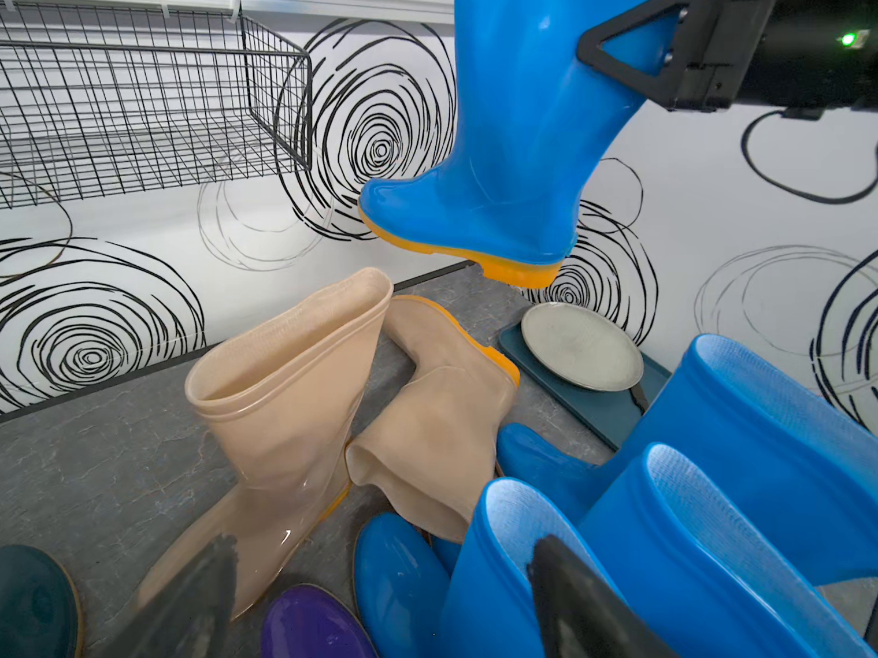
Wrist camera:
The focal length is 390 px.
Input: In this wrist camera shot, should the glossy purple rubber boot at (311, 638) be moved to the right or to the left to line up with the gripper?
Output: right
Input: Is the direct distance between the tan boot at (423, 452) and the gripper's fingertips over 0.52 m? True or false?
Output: false
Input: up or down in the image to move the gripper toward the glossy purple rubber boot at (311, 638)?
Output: down
